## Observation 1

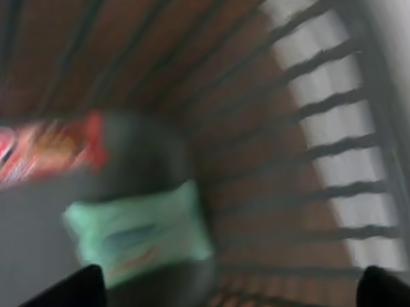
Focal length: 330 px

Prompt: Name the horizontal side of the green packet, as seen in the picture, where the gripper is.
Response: right

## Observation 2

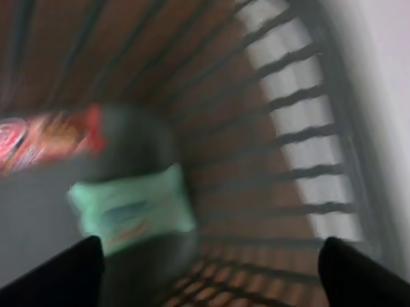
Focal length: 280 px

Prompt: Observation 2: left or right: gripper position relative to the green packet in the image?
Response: right

